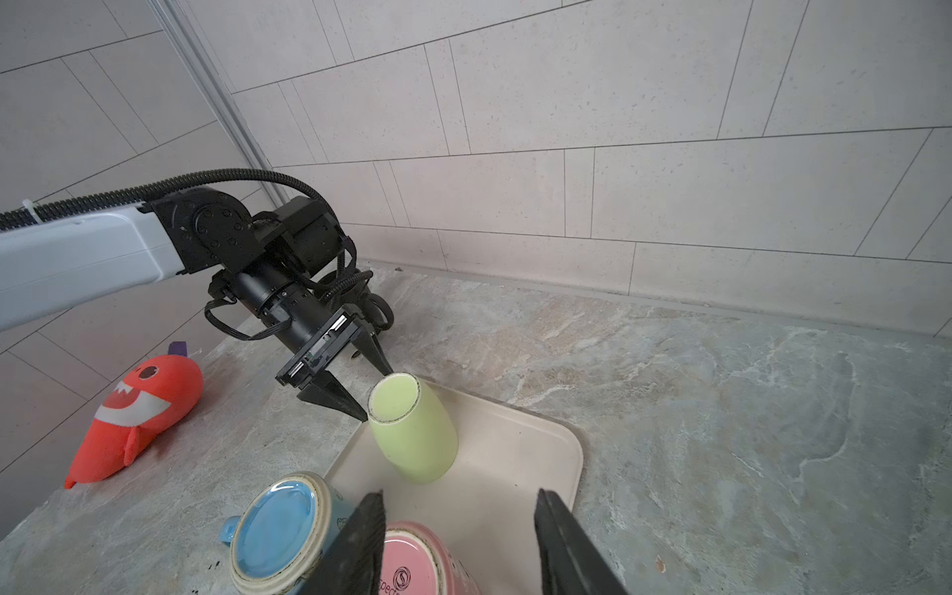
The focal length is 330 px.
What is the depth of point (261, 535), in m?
0.266
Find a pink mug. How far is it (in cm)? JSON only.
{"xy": [421, 565], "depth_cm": 22.6}
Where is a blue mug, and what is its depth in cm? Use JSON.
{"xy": [279, 538], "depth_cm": 26.1}
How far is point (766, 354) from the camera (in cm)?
39.4
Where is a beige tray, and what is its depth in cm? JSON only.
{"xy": [520, 453], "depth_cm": 38.0}
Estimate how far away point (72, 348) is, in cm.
55.1
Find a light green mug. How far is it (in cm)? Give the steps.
Location: (411, 426)
Opposite edges: (382, 379), (441, 476)
Span in the image = √((441 − 382)² + (476 − 379)²) = 114 px
Physical span ≈ 12.2 cm
Depth = focal length × physical span / span in the image = 330 × 12.2 / 114 = 35.3 cm
